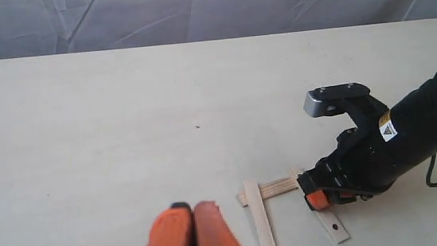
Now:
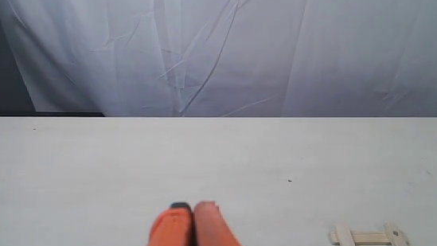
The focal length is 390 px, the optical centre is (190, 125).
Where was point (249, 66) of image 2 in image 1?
out of view
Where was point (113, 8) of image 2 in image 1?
out of view
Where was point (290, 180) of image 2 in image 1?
[198, 126]
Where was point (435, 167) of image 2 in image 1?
hidden
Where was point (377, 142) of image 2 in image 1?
[287, 67]
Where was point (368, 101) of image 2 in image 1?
[279, 11]
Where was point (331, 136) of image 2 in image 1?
[240, 64]
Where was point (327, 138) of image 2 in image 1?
[236, 66]
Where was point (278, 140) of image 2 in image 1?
[182, 76]
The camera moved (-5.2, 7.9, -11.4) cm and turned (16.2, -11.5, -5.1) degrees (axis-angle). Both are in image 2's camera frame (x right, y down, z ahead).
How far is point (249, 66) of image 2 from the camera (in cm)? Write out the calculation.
Same point in image 1: out of view, so can't triangulate
Estimated depth ~ 89.6 cm
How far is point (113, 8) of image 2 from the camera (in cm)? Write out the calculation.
Same point in image 1: out of view, so can't triangulate
Estimated depth ~ 80.7 cm
